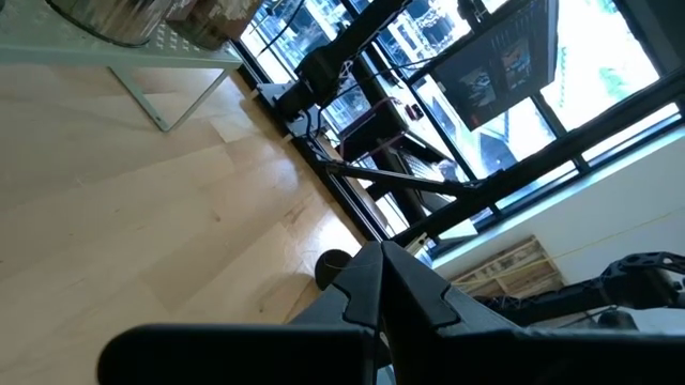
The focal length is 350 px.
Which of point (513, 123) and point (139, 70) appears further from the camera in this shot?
point (513, 123)

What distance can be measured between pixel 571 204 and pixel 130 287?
3493mm

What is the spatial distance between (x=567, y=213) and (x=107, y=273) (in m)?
3.50

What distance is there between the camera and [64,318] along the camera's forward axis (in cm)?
24.8

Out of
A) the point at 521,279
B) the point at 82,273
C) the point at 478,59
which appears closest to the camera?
the point at 82,273

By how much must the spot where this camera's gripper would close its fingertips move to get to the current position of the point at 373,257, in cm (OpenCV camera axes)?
(-0.3, -0.3, -1.9)

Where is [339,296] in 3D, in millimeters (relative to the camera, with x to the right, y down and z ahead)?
(-1, 20, 68)

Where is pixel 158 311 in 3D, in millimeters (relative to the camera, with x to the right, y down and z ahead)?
(-166, 103, 304)

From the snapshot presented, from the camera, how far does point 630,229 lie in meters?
2.80

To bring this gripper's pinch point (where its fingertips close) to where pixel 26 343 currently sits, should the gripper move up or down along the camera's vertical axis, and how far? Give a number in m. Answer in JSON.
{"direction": "down", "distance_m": 0.078}

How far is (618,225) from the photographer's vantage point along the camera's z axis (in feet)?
9.35

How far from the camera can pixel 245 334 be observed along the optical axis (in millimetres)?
35

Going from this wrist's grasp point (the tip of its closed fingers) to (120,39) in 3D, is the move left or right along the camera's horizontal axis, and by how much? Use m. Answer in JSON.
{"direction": "left", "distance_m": 0.170}

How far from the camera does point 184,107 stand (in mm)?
493

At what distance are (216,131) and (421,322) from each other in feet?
1.71

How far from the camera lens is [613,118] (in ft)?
1.82

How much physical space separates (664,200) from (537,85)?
2.27 metres

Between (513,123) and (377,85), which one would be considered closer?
(377,85)

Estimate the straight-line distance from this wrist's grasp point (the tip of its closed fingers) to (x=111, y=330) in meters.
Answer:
0.26

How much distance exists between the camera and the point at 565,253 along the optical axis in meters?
3.04

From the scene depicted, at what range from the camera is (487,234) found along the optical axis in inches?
135.12

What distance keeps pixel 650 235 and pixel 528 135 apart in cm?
122.9

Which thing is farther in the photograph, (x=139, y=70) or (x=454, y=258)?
(x=454, y=258)

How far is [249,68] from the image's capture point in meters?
0.70

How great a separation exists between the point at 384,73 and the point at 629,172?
276.1 centimetres

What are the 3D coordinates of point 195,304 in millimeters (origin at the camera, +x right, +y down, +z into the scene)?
(-147, 106, 337)

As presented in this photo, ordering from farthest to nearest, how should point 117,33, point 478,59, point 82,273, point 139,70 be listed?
1. point 478,59
2. point 139,70
3. point 82,273
4. point 117,33
